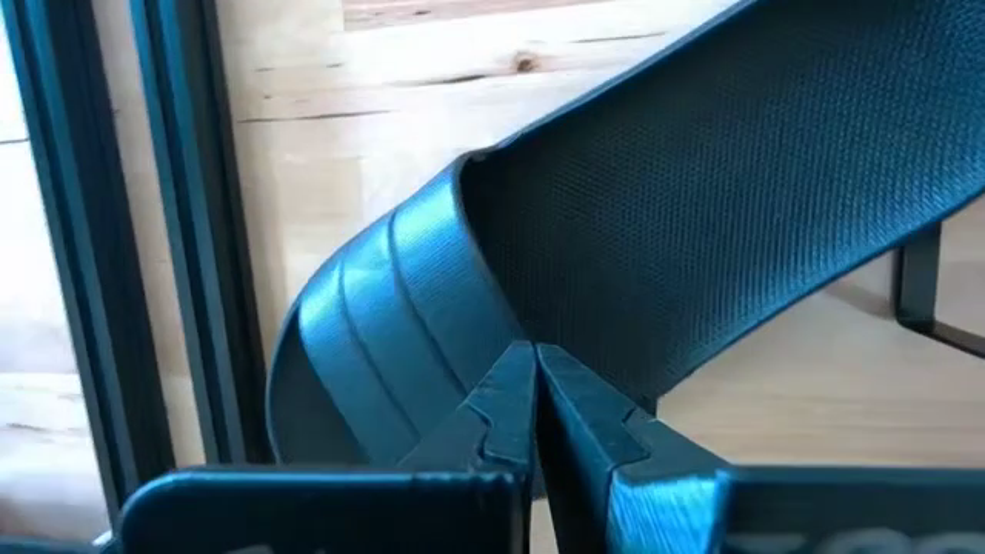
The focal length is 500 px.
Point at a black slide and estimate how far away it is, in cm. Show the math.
Position in the image: (617, 237)
Edge pixels: (563, 108), (704, 361)
Size in pixels = √((704 - 563)² + (361 - 108)²) = 290 px
Actual size ≈ 9.0 cm
Depth = focal length × actual size / size in pixels = 500 × 9.0 / 290 = 15.5 cm
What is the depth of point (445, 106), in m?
0.18
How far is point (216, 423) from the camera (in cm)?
20.5
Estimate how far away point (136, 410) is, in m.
0.22
